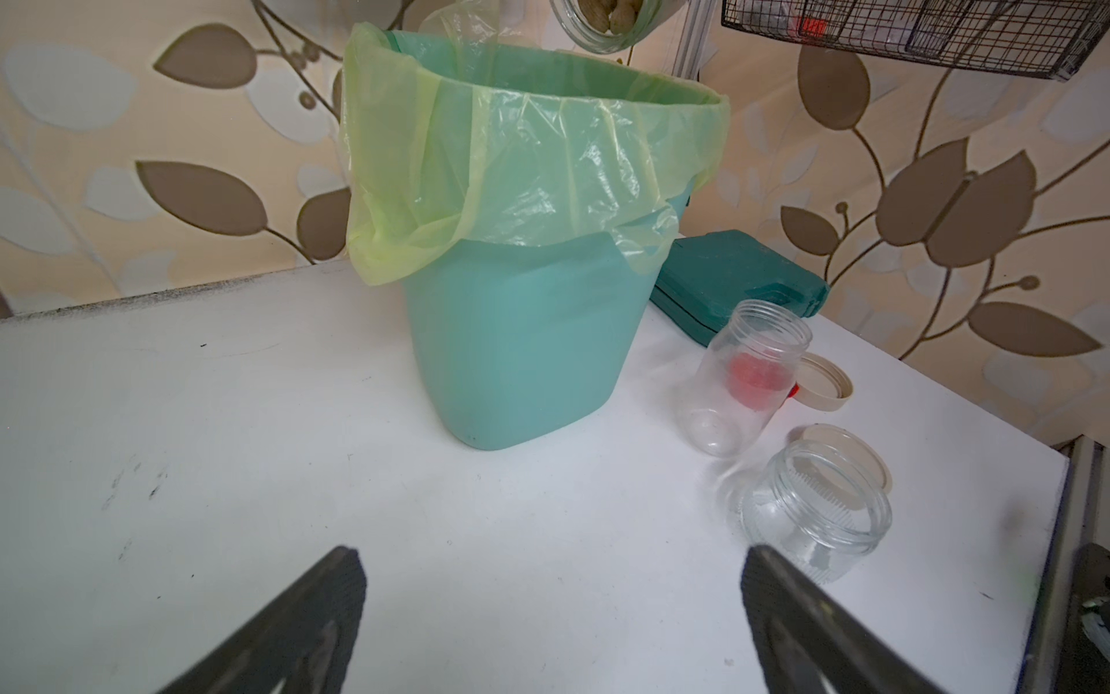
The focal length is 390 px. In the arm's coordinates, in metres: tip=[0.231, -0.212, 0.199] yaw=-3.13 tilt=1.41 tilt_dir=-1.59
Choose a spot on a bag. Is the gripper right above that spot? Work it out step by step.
Bag: pixel (528, 155)
Going straight down, the gripper lands: below the picture
Gap right in the picture ≈ -0.020 m
Gap up in the picture ≈ 0.141 m
Picture right, in the arm's axes = (cos(yaw), sin(yaw)) = (cos(-3.13), sin(-3.13)) = (-1.000, -0.012)
Picture up, in the arm's axes = (-sin(yaw), cos(yaw)) = (0.012, -1.000)
Move = gap right * picture right + gap up * picture up = -0.020 * (-1.000, -0.012) + 0.141 * (0.012, -1.000) = (0.022, -0.141) m
New position = tip + move = (0.231, -0.212) + (0.022, -0.141) = (0.253, -0.353) m
Length of the move = sqrt(0.022^2 + (-0.141)^2) = 0.143 m
Lined up (within 0.02 m)? 0.143 >= 0.02, so no
